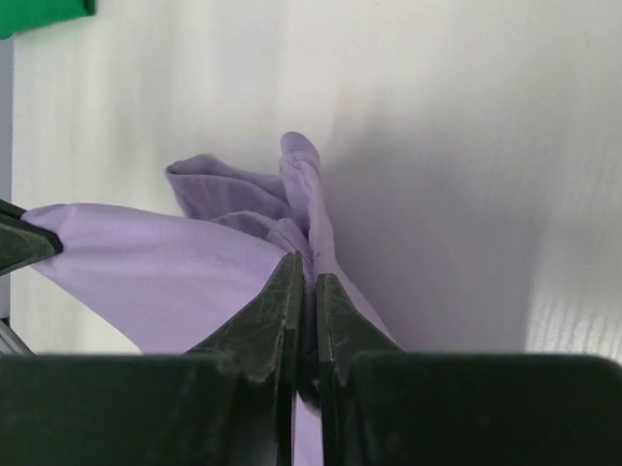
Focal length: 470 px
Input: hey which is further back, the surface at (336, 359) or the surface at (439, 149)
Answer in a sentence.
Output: It would be the surface at (439, 149).
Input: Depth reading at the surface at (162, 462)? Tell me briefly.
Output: Estimated at 3.0 centimetres.
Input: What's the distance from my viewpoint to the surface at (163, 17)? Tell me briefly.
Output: Around 39.7 centimetres.
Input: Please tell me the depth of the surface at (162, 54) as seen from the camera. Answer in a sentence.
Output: The surface at (162, 54) sits about 40.3 centimetres away.
